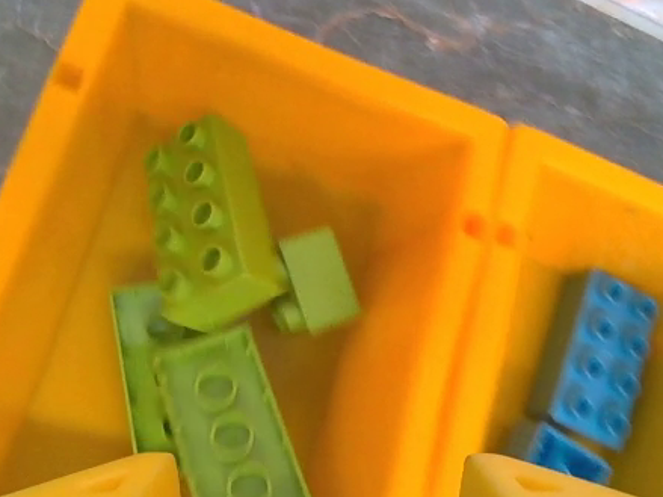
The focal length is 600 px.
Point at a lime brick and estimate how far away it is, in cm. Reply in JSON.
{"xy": [219, 271], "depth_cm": 17.8}
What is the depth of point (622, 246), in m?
0.209
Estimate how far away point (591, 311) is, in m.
0.234
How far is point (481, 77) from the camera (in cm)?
26.6
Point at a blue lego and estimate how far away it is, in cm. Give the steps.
Location: (595, 351)
Opposite edges: (575, 432), (618, 279)
Size in the image = √((618 - 575)² + (432 - 279)²) = 159 px
True size ≈ 6.3 cm
Distance = focal length × true size / size in the image = 600 × 6.3 / 159 = 23.8 cm
